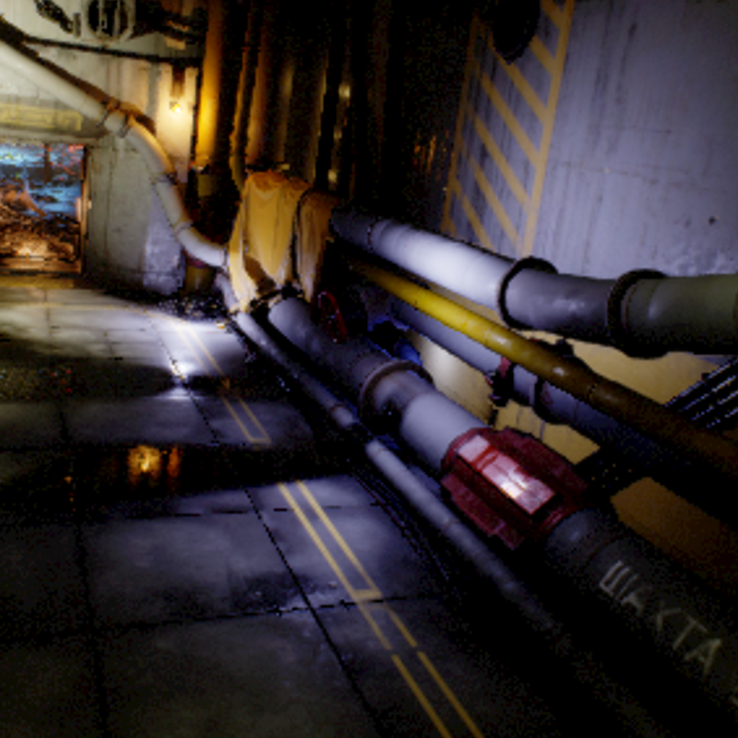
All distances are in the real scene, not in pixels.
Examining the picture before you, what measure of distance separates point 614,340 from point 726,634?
6.33 feet

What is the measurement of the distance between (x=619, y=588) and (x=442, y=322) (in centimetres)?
339

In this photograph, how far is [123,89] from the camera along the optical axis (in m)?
13.9

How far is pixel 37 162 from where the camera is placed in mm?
33949

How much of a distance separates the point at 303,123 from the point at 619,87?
356 inches

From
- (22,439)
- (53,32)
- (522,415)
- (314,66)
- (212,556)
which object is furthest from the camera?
(314,66)

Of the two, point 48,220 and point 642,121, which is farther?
point 48,220

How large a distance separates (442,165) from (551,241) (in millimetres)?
2672

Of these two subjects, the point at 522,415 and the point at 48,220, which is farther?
the point at 48,220

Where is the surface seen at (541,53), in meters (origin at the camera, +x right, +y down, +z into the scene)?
(1.82, -3.37, 8.60)

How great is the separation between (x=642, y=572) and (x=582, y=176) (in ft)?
12.9

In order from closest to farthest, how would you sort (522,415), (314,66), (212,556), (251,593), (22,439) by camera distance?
(251,593) → (212,556) → (22,439) → (522,415) → (314,66)

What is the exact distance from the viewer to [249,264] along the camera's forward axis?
13.3m

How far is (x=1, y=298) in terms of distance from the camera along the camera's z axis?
13259 mm

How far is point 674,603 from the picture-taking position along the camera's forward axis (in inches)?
215

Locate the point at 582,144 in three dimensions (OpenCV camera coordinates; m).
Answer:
(2.07, -2.21, 7.99)

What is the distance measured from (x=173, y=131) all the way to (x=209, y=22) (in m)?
1.97

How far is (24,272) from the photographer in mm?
14825

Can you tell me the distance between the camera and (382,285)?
9.65m

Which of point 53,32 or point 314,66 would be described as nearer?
point 53,32

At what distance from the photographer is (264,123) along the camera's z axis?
14336mm

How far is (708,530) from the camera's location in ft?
21.8

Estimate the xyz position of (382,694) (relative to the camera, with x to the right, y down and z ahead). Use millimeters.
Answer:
(74, 1981, 5347)
